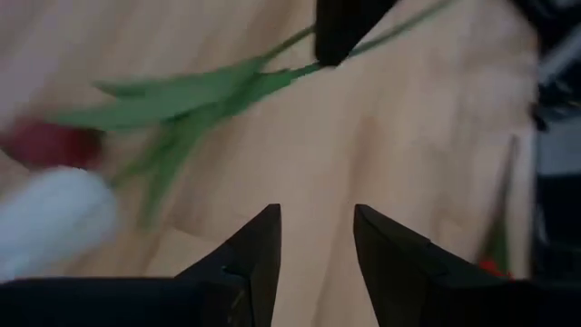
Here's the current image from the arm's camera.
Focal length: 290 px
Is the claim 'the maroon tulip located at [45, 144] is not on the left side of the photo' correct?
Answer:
no
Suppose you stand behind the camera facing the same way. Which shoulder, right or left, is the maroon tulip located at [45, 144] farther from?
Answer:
right
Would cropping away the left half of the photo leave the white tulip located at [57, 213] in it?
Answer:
no
